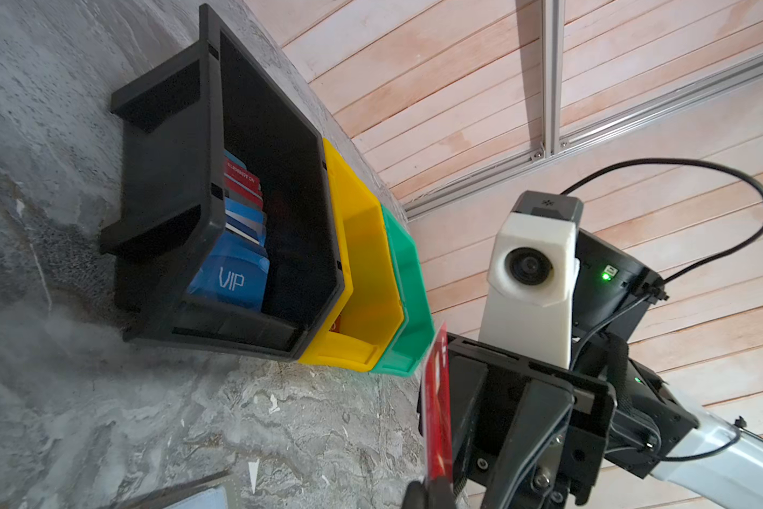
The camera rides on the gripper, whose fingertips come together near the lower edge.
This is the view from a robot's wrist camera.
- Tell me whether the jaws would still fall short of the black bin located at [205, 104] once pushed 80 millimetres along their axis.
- yes
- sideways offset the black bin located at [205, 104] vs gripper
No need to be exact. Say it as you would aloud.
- one hundred fourteen millimetres left
